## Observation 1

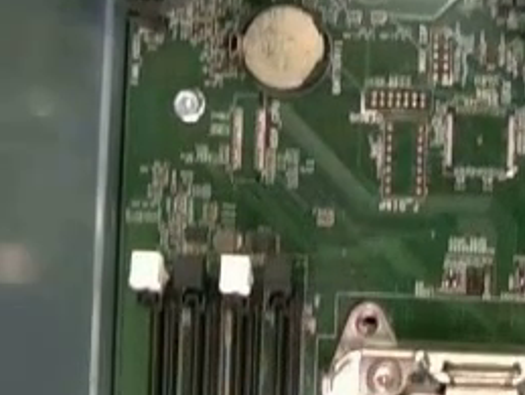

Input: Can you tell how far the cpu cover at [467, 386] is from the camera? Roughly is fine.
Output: About 185 millimeters.
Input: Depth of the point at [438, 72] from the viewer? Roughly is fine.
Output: About 194 millimeters.
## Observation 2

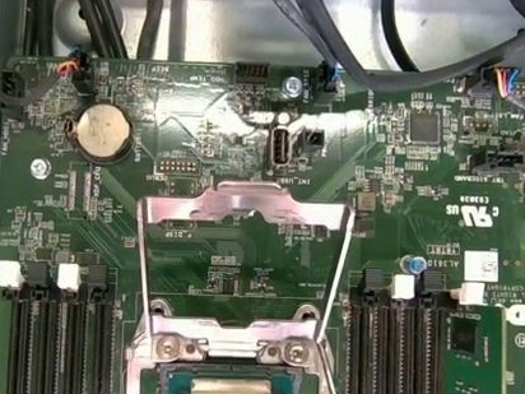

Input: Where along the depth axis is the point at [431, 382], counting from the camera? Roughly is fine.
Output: About 185 millimeters.
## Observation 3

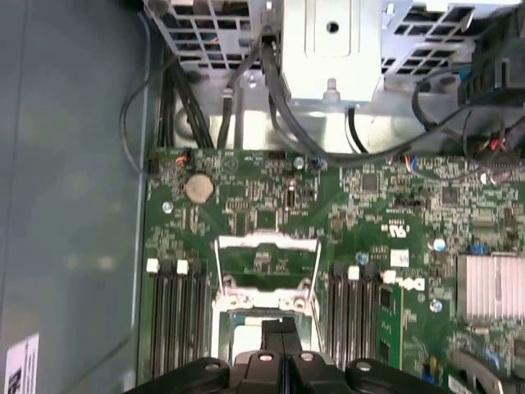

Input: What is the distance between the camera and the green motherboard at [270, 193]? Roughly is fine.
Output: About 236 millimeters.
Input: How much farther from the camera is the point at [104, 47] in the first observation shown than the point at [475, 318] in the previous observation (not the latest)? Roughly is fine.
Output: 29 millimeters.
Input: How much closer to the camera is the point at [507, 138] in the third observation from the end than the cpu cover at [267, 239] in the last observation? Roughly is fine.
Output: 44 millimeters.
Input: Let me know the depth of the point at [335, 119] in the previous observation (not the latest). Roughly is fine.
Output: About 202 millimeters.
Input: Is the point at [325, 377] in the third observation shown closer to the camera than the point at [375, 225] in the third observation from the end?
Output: Yes.
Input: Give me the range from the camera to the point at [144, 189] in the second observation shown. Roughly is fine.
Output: About 188 millimeters.
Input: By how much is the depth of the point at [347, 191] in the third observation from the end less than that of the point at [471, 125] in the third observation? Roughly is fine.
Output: 37 millimeters.
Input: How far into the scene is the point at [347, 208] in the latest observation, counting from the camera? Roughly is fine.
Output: About 235 millimeters.
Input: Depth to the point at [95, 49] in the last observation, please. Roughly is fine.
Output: About 167 millimeters.
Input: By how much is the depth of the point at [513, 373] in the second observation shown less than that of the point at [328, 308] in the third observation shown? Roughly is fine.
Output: 33 millimeters.
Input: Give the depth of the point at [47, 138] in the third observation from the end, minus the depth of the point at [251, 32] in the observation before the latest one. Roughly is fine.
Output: -40 millimeters.
